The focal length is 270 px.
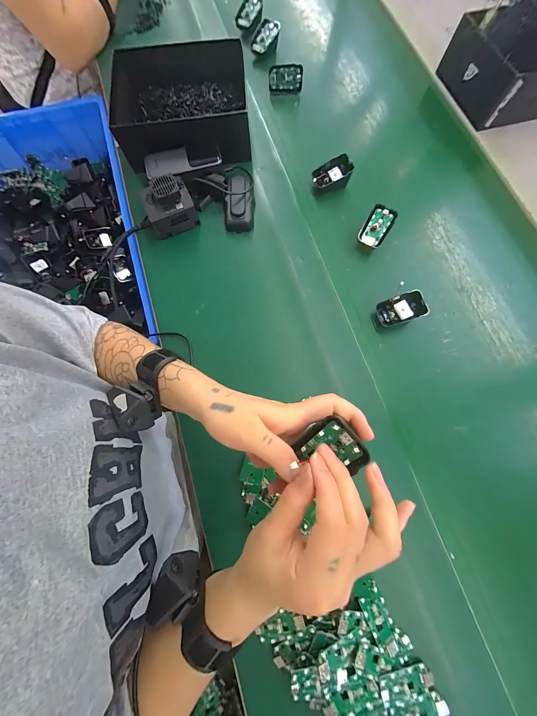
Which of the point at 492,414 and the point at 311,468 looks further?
the point at 492,414

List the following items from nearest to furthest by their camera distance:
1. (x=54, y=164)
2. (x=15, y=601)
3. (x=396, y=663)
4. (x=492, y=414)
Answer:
(x=15, y=601) < (x=396, y=663) < (x=492, y=414) < (x=54, y=164)

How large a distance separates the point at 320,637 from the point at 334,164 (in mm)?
709

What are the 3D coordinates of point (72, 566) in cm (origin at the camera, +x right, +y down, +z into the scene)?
(-12.7, 13.5, 17.3)

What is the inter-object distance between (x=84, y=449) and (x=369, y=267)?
0.472 m

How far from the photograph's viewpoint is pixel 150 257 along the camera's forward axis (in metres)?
0.472

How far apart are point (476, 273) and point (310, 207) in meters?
0.318

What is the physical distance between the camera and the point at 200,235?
481 millimetres

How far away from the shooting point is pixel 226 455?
0.387 meters

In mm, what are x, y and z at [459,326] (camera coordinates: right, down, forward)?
(316, -53, 442)

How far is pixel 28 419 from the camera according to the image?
0.602 ft

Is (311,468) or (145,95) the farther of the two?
(145,95)

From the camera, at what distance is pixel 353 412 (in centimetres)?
22.1

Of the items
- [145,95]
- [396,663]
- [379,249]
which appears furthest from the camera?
[145,95]

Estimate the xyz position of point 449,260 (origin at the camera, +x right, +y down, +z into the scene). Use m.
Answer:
(0.320, -0.173, 0.471)

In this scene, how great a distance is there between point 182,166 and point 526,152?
2.285 ft

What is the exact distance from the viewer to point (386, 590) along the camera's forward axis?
0.338 metres

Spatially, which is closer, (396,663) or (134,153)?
(396,663)

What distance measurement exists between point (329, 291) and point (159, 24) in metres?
0.790

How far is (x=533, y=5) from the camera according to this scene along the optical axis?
0.467 m

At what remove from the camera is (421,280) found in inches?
18.10

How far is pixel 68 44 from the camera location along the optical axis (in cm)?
55.0

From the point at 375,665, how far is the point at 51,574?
0.373m
